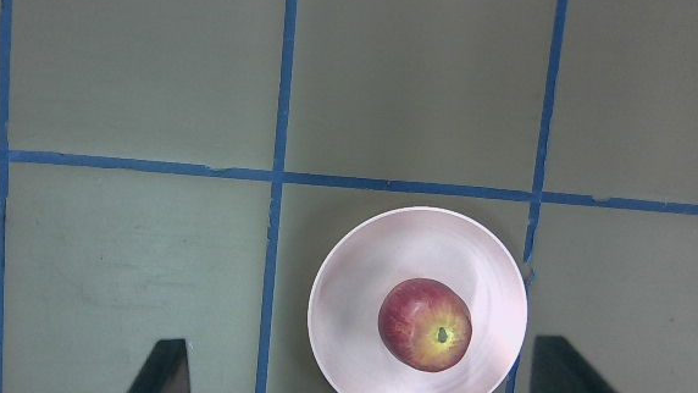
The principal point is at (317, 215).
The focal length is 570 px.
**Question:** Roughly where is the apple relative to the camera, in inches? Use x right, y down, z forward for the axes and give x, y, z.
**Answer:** [3.4, 3.5, 18.0]

